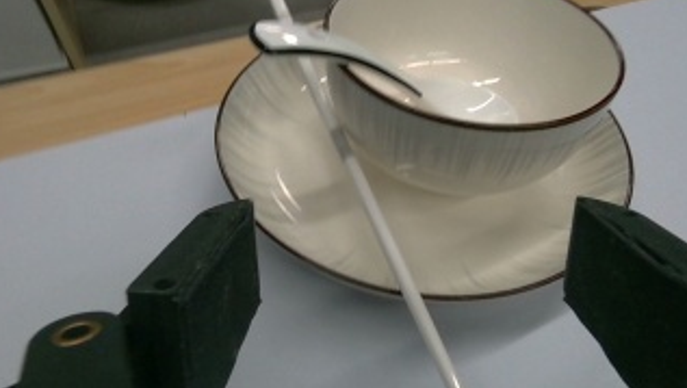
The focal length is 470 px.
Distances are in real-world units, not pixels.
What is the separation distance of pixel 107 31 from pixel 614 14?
59.78 inches

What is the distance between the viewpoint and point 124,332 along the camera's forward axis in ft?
0.223

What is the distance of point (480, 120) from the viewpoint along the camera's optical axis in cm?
21.2

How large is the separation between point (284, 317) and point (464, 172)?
86mm

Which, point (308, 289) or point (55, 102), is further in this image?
point (55, 102)

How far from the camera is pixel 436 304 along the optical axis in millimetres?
184

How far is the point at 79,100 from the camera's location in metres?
0.292

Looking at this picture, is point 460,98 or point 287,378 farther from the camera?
point 460,98

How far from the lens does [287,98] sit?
0.237 metres

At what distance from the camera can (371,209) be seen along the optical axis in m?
0.167

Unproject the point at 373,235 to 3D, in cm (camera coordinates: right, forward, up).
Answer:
(1.3, 19.5, -1.7)

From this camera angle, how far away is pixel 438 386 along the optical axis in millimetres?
163

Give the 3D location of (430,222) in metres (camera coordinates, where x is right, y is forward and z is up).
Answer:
(0.038, 0.201, -0.012)

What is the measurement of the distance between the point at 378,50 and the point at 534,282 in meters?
0.118

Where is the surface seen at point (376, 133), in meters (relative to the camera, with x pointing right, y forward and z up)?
(0.012, 0.165, 0.021)

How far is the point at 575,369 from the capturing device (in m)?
0.167

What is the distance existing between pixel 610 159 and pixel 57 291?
0.770 feet

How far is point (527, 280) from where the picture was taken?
0.168 m

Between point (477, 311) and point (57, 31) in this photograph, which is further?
point (57, 31)

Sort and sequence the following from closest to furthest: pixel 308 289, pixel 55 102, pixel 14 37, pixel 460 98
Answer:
pixel 308 289 → pixel 460 98 → pixel 55 102 → pixel 14 37

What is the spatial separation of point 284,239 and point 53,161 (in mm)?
130

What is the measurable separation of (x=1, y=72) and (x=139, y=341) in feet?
4.600

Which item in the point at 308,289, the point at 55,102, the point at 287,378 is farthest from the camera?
the point at 55,102
